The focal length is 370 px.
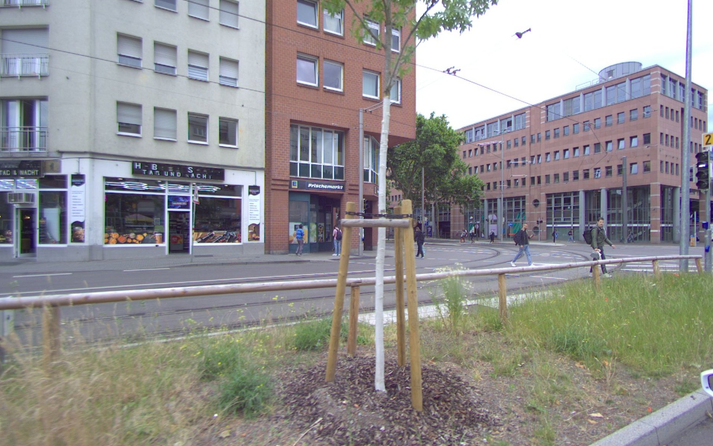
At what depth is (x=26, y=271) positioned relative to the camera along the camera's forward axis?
12.4 metres

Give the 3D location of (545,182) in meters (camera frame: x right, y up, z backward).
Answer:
(28.14, 5.74, -54.85)

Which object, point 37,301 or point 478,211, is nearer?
point 37,301

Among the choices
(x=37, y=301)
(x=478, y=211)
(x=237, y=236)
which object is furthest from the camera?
(x=478, y=211)

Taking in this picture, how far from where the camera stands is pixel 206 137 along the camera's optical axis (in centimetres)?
1849

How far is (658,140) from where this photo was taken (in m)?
43.8

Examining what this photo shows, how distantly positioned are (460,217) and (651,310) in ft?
218

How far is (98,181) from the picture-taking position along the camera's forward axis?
16367 millimetres

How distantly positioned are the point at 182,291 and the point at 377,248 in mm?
7087

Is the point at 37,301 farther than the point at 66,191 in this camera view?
No

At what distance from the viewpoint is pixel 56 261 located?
15001 mm

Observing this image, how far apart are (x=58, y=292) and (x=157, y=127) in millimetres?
11249

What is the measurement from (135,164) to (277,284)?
38.2 ft

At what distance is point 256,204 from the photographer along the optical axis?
19753 millimetres

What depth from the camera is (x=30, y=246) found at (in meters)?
18.0

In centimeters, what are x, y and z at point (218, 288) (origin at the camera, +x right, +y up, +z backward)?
(-332, -152, -891)

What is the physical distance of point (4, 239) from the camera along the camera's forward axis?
1628 cm

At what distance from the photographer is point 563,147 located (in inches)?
2083

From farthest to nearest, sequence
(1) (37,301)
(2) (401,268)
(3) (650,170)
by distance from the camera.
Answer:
(3) (650,170) > (1) (37,301) > (2) (401,268)

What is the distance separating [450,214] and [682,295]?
6788cm

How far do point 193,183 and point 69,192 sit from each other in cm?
525

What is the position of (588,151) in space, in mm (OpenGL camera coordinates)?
(31190, 9242, -49634)

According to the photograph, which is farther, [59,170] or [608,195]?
[608,195]
